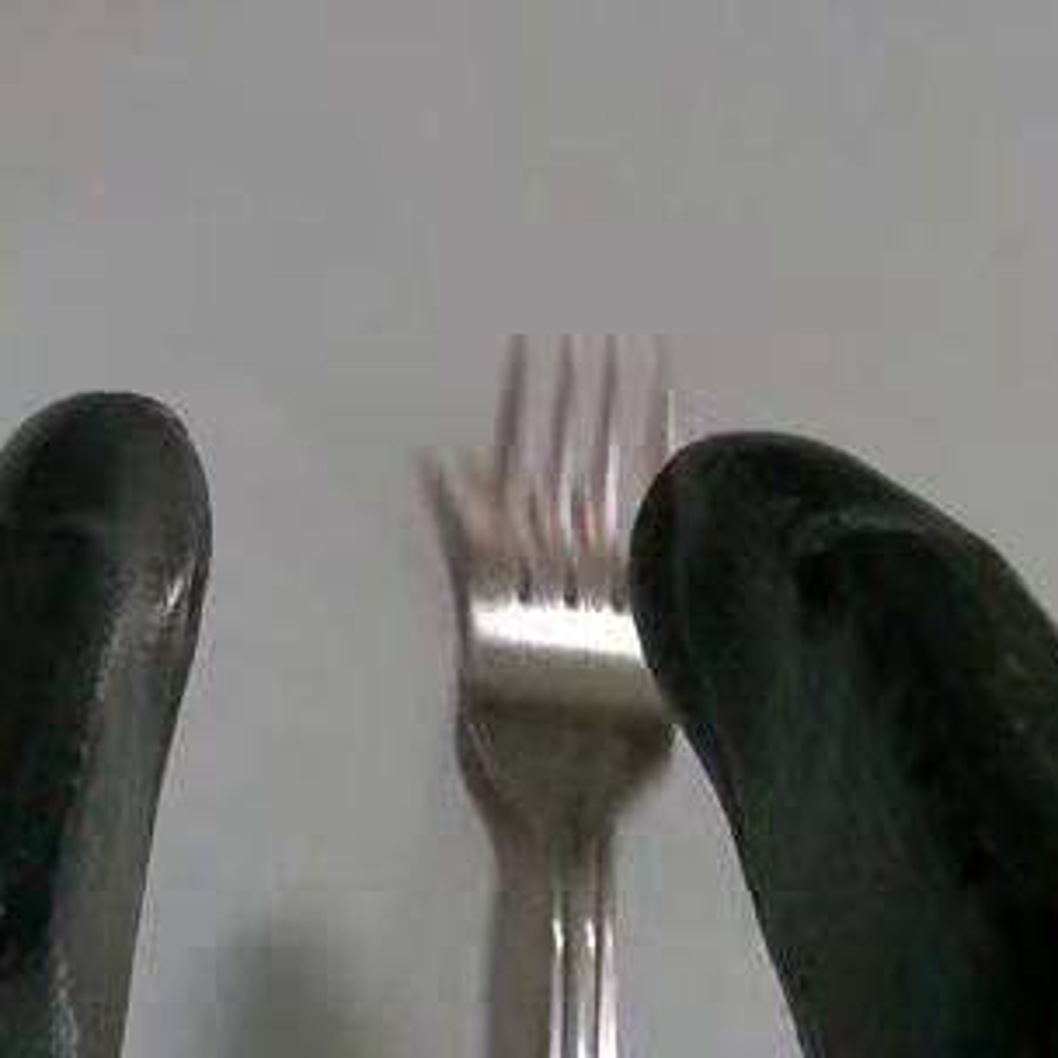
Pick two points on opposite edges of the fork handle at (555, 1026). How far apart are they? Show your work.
Actual size ≈ 1.2 cm
Endpoints: (492, 1026), (614, 1026)
Apparent size = 614 - 492 = 122 px
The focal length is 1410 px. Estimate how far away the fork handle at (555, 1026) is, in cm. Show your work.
Distance from the camera = focal length · actual size / apparent size = 1410 · 1.2 / 122 = 13.9 cm
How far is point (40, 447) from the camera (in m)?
0.087
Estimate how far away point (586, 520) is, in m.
0.185
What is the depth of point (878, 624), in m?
0.072
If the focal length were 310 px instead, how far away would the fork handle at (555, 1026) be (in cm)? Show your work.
Distance from the camera = focal length · actual size / apparent size = 310 · 1.2 / 122 = 3.0 cm
